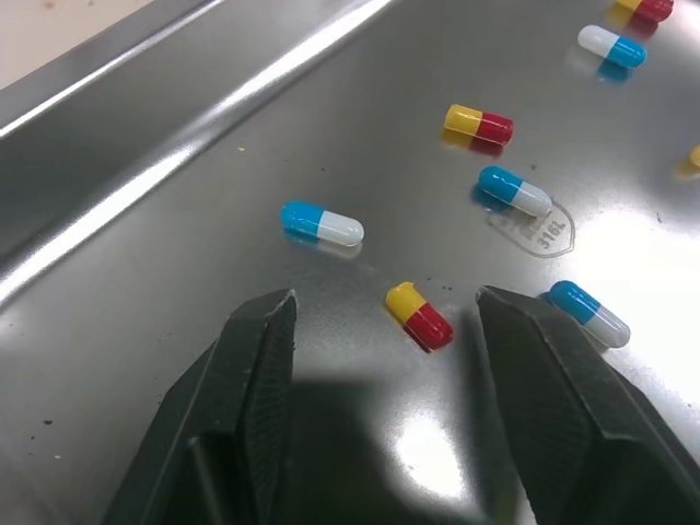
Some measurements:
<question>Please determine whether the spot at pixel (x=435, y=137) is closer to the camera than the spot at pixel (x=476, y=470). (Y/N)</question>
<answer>N</answer>
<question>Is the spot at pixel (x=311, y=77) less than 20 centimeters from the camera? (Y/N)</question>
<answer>Y</answer>
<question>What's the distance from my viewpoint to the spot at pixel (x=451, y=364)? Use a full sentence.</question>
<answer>The distance from the camera to the spot at pixel (x=451, y=364) is 10.1 centimeters.</answer>
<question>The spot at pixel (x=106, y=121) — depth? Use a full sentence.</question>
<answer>Seen from the camera, the spot at pixel (x=106, y=121) lies at a depth of 11.0 centimeters.</answer>
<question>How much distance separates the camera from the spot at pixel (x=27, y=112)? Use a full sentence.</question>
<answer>The spot at pixel (x=27, y=112) has a depth from the camera of 10.1 centimeters.</answer>
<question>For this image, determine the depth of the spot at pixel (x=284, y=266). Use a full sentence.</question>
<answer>The picture puts the spot at pixel (x=284, y=266) at a depth of 11.0 centimeters.</answer>
